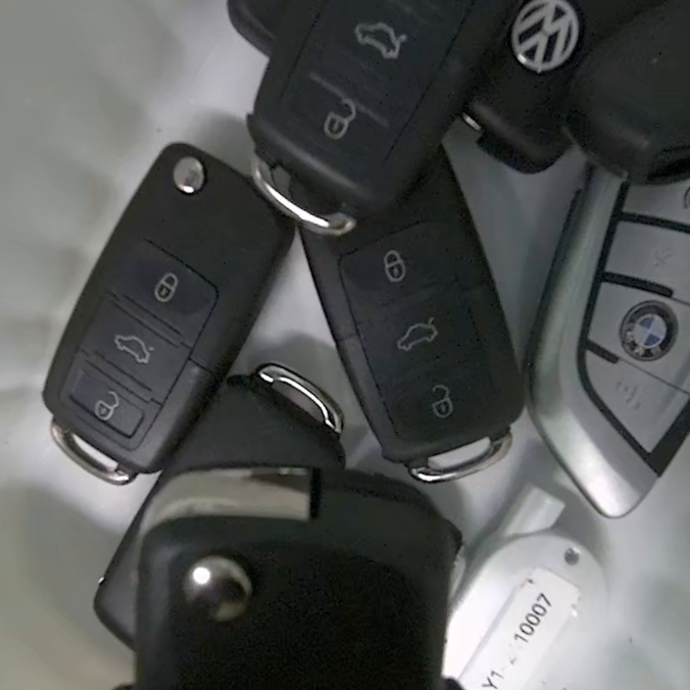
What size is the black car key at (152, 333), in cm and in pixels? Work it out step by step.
Actual span ≈ 6.8 cm
Edge pixels: (80, 466), (239, 174)
Apparent span = √((239 − 80)² + (466 − 174)²) = 332 px
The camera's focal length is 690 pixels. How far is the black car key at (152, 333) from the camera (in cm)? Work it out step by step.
Depth = focal length × actual span / apparent span = 690 × 6.8 / 332 = 14.1 cm
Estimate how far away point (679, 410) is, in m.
0.148
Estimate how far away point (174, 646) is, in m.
0.083
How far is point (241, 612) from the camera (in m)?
0.081
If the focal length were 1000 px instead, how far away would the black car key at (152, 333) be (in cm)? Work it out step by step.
Depth = focal length × actual span / apparent span = 1000 × 6.8 / 332 = 20.5 cm
